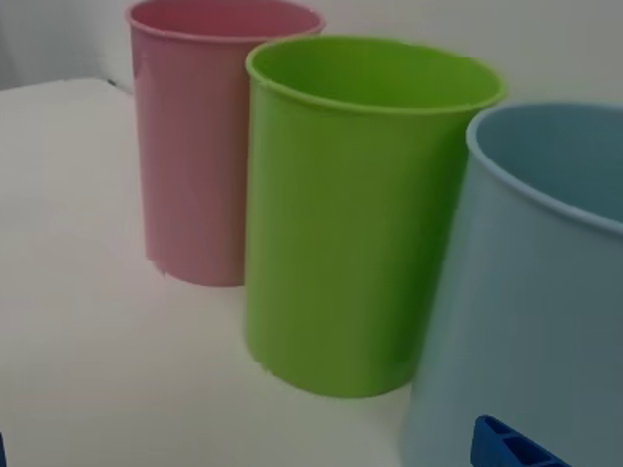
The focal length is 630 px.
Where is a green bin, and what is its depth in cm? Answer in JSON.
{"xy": [353, 177], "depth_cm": 36.0}
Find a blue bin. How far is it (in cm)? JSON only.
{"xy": [528, 304], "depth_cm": 27.9}
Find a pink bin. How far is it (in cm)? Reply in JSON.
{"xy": [193, 89], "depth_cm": 46.7}
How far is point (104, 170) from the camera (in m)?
0.755
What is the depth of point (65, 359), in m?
0.479
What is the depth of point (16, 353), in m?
0.483
